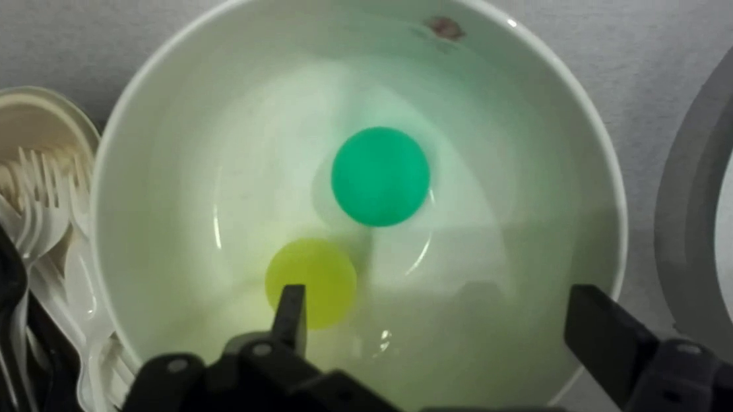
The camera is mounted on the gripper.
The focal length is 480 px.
What distance is the yellow ball at pixel 328,287 from the camera at? Round it. Tell me briefly. I'd estimate 9in.
Check whether the green ball at pixel 380,177 measures more than 4in from side to side. Answer yes or no. No
distance from the white bowl at pixel 213,165 to the green ball at pixel 380,177? Round it. Tell me briefly. I get 3in.
